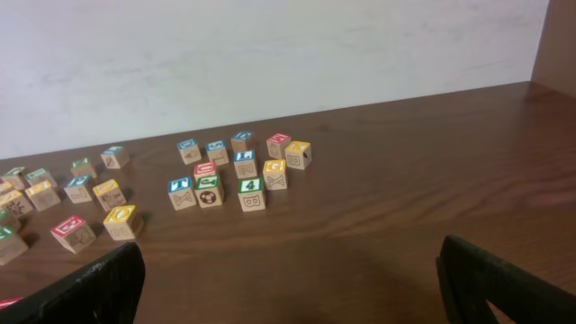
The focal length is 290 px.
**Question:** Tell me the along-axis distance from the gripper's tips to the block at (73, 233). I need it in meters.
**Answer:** Estimated 0.201 meters.

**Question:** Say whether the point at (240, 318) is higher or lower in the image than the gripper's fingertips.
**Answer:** The point at (240, 318) is lower in the image.

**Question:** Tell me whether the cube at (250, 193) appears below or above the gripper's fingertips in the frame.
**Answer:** The cube at (250, 193) appears above the gripper's fingertips in the frame.

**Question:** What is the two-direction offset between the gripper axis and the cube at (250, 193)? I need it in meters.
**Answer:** Aligning the claw with the cube at (250, 193) in the gripper frame takes 0.044 meters to the left and 0.116 meters down.

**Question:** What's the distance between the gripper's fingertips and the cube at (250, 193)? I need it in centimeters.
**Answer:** Around 27.1 centimeters, I'd say.

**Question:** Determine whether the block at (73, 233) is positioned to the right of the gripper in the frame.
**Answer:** no

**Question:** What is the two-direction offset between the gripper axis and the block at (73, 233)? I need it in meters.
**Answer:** It's 0.251 meters to the left and 0.149 meters down in the gripper's frame.

